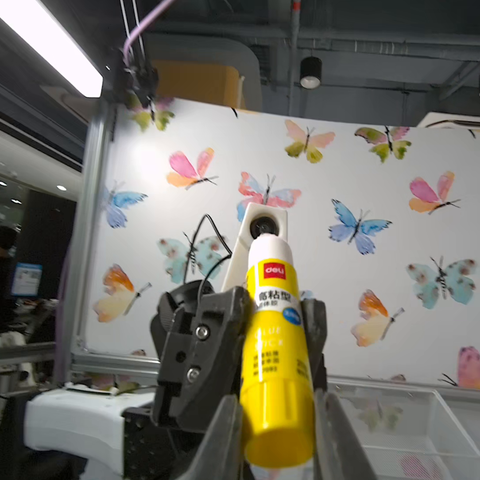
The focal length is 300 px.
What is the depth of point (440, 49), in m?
2.113
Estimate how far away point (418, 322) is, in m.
0.648
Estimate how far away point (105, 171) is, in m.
0.646
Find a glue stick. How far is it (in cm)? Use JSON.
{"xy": [276, 395], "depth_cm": 8.7}
